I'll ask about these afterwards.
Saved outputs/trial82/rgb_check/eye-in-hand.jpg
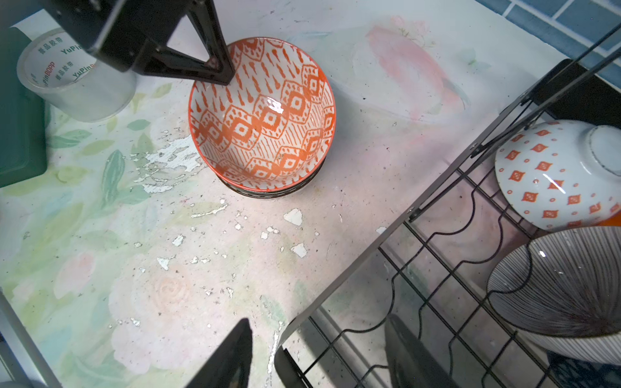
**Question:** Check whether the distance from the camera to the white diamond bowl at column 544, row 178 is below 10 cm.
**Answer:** No.

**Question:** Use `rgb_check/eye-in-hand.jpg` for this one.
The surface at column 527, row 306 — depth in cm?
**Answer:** Around 20.1 cm.

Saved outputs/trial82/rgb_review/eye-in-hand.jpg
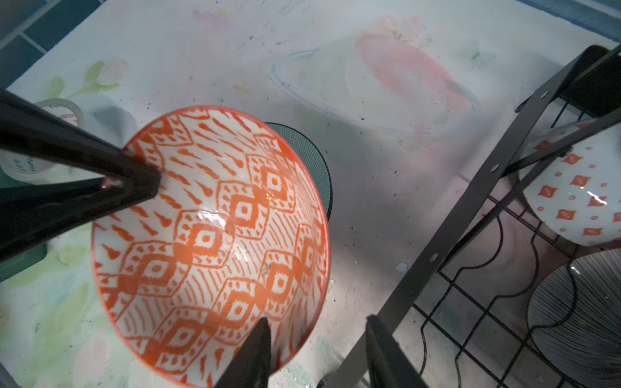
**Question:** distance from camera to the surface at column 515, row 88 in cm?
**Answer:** Around 28.1 cm.

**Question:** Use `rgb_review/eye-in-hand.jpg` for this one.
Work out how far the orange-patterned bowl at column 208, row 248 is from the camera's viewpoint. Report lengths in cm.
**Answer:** Around 14.2 cm.

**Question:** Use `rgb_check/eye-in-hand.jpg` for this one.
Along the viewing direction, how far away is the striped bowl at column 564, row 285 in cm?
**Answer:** Around 19.9 cm.

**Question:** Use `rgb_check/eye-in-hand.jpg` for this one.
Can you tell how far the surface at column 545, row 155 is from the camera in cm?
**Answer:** Around 20.8 cm.

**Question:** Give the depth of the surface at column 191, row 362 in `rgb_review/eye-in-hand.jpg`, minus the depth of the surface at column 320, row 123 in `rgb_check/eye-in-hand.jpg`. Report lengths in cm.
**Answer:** -9.5 cm.

